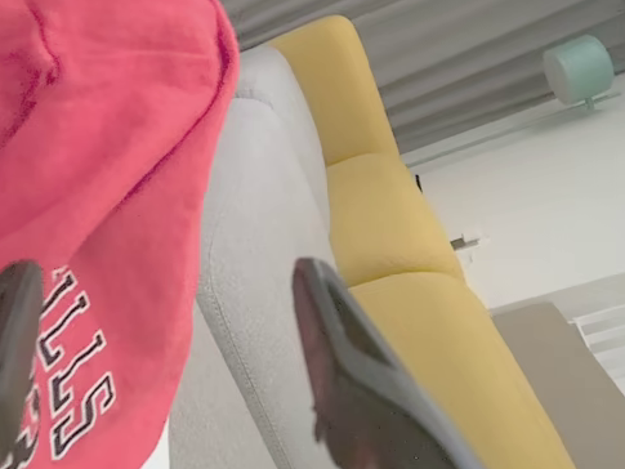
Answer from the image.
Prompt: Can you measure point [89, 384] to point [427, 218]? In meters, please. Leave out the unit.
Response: 2.03

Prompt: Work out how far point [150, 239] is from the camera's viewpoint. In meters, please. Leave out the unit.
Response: 0.17

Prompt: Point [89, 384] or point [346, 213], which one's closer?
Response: point [89, 384]

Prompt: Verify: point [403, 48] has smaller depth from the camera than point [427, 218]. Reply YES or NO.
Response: NO

